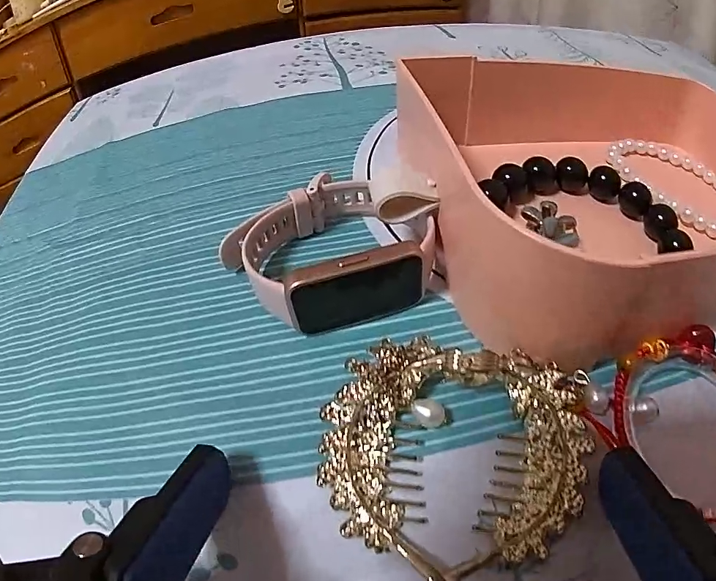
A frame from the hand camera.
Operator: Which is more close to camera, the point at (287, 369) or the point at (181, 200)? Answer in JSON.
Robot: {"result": "point at (287, 369)"}
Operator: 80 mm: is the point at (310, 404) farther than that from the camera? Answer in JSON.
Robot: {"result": true}
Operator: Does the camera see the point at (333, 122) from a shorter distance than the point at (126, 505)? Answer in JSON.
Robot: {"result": false}
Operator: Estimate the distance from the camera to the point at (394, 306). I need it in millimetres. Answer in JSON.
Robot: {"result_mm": 142}
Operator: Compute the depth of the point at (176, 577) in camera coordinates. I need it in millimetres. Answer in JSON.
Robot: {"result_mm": 75}
